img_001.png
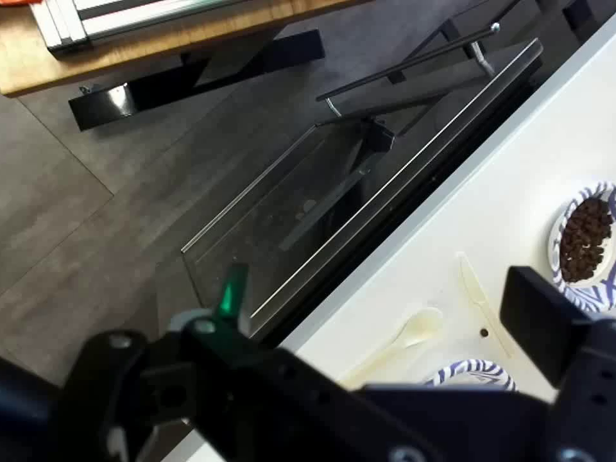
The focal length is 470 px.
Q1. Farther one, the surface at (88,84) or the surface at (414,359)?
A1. the surface at (88,84)

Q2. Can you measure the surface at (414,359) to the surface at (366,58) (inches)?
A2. 43.0 inches

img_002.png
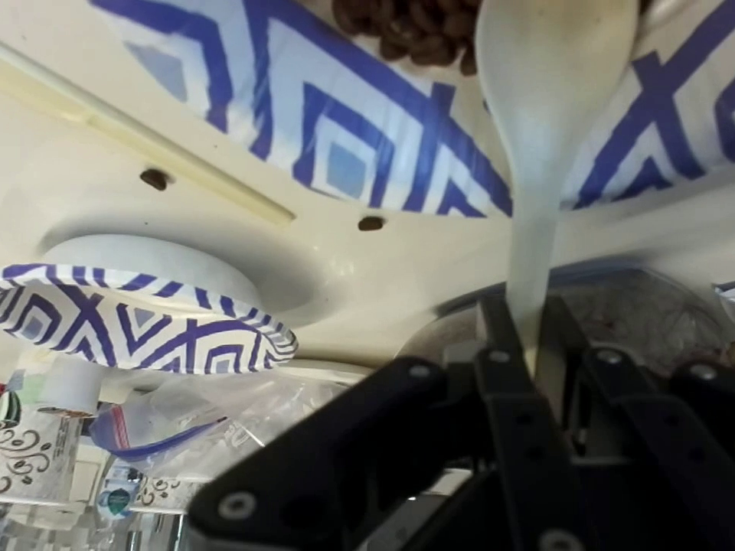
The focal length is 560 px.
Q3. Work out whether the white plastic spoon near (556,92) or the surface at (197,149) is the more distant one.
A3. the surface at (197,149)

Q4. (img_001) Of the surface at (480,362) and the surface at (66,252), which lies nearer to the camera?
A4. the surface at (480,362)

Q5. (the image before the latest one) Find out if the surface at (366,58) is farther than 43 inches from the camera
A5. yes

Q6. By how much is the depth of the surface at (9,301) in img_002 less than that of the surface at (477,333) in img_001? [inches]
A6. 9.9 inches

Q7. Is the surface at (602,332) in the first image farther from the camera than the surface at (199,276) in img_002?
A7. no

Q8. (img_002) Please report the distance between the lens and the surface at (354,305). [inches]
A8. 13.3 inches

